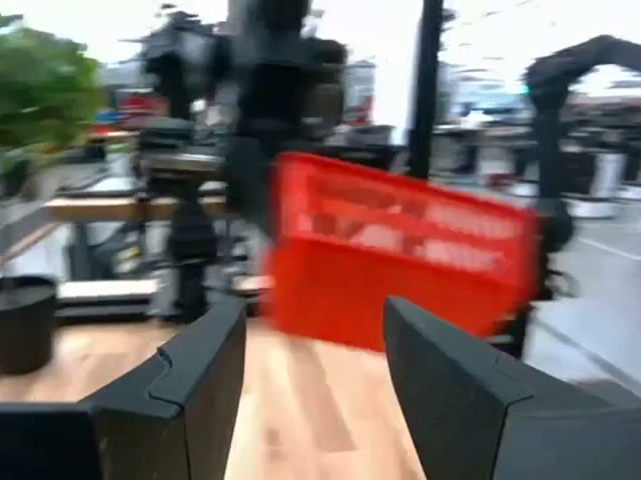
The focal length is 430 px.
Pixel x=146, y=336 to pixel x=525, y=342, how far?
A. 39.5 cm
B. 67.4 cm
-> B. 67.4 cm
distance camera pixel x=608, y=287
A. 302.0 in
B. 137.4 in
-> B. 137.4 in
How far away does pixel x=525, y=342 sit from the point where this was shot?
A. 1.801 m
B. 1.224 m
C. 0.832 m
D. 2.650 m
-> C. 0.832 m
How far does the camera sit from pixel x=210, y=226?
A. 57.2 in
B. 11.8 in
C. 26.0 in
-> C. 26.0 in
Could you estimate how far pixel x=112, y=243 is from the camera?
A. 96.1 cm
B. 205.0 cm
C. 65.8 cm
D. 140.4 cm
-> B. 205.0 cm
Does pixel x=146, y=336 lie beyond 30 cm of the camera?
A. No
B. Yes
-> B. Yes
